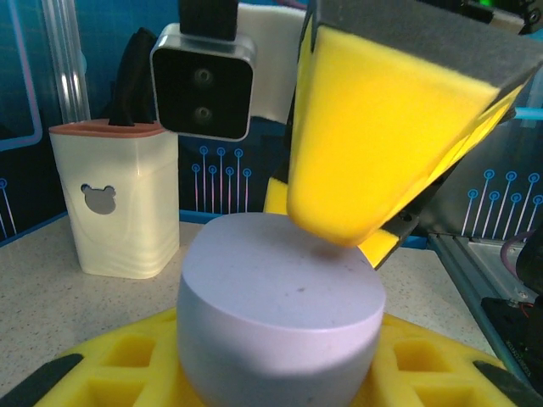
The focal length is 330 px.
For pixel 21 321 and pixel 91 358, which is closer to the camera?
pixel 91 358

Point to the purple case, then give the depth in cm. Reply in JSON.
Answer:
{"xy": [279, 305], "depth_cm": 5.0}

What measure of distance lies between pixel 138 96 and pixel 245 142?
0.808 feet

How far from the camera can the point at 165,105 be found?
0.144m

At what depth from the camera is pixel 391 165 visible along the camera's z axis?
2.22 inches

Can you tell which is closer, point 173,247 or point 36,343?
point 36,343

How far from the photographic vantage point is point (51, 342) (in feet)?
1.134

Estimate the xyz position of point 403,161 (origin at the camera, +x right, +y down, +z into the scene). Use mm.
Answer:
(22, -7, 56)

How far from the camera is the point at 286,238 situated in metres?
0.073

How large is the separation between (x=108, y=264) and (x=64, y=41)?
1.509ft

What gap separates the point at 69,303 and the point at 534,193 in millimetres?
753

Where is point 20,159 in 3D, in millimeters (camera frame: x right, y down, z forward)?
(-450, -78, 587)

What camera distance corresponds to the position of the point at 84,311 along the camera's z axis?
0.393 meters

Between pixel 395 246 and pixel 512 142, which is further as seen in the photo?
pixel 512 142

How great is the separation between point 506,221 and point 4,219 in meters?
0.899

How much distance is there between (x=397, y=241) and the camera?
13.2 cm

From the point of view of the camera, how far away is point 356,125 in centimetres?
5.7

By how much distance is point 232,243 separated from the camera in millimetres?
68
